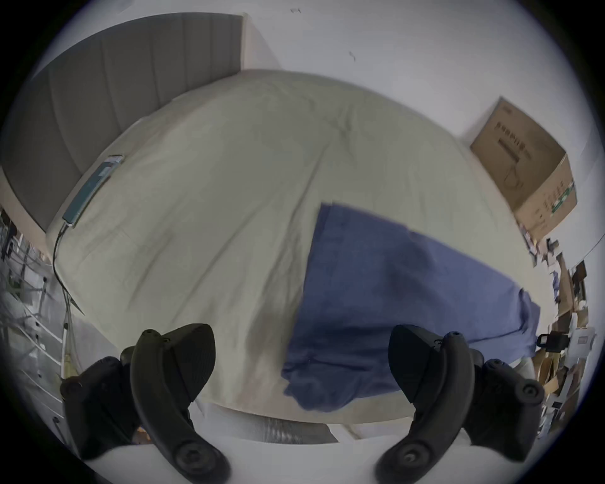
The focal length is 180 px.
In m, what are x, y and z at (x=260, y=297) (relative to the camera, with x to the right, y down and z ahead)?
(-0.034, 0.043, 0.135)

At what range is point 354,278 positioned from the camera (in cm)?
15.9

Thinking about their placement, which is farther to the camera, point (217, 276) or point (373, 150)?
point (373, 150)

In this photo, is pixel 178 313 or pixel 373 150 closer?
pixel 178 313

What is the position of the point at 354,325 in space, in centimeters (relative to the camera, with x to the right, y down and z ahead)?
(4.4, 7.0, 13.8)

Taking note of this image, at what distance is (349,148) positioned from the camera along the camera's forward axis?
0.266 m

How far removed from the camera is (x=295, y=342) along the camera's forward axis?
12.5 centimetres

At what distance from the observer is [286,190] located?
194 millimetres

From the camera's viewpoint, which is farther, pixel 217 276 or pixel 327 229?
pixel 327 229

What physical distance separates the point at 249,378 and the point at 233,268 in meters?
0.089

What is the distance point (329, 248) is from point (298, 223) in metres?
0.039

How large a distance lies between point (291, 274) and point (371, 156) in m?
0.244

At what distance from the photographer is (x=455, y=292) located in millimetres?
172

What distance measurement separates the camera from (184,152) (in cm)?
20.7

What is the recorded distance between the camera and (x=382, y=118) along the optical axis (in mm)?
406

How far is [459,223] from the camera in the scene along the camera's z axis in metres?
0.240

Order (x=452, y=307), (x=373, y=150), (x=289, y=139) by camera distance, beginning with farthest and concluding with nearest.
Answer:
(x=373, y=150) → (x=289, y=139) → (x=452, y=307)

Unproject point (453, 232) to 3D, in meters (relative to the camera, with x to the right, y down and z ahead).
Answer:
(0.243, -0.016, 0.223)

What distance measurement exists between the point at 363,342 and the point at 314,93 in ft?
1.999

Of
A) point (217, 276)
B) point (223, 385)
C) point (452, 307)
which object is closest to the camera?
point (223, 385)

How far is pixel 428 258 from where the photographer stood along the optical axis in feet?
0.600

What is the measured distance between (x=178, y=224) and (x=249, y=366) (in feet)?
0.477

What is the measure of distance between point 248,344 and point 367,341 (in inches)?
3.88
